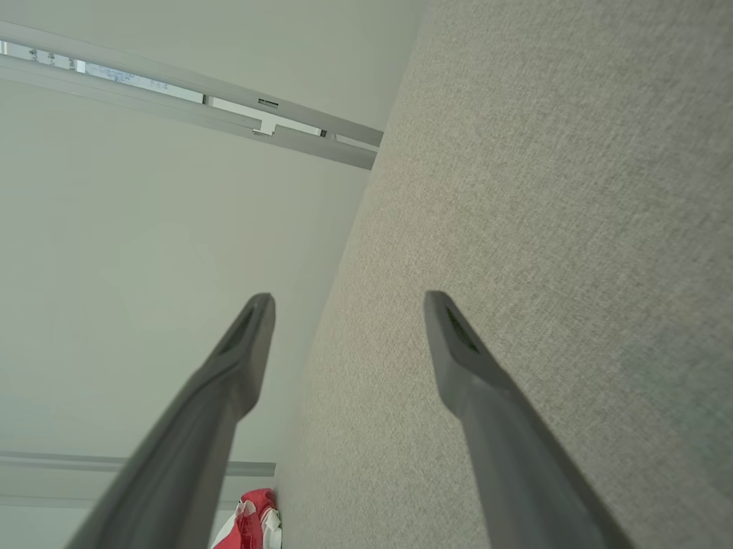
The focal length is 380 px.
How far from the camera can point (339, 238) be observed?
2.695ft

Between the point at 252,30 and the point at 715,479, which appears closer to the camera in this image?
the point at 715,479

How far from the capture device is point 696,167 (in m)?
0.121

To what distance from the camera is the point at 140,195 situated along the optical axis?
687 millimetres

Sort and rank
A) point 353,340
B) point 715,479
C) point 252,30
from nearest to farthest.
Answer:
point 715,479
point 353,340
point 252,30

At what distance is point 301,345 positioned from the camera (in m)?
0.949

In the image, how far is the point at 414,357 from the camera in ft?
0.803

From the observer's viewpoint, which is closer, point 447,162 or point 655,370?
point 655,370

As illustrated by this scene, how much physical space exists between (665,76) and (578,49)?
0.047 meters

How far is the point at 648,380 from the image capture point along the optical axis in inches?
4.93

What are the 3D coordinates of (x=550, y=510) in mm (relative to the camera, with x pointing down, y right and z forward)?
(35, 28, 58)

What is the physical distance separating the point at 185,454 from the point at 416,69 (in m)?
0.366

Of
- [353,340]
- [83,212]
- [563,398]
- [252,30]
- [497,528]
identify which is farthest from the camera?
[83,212]

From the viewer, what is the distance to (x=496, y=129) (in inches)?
8.25

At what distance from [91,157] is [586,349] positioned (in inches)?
31.40

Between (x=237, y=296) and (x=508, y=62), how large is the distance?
74.9 centimetres

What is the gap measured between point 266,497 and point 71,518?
94.6 centimetres

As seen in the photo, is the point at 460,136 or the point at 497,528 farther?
the point at 460,136

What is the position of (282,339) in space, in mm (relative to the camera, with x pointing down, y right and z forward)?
(162, -209, 920)

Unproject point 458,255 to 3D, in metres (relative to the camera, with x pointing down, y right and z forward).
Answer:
(-0.011, 0.053, 0.222)

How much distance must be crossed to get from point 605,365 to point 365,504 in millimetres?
214

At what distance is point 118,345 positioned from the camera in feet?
2.714

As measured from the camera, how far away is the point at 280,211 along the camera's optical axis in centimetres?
76.6
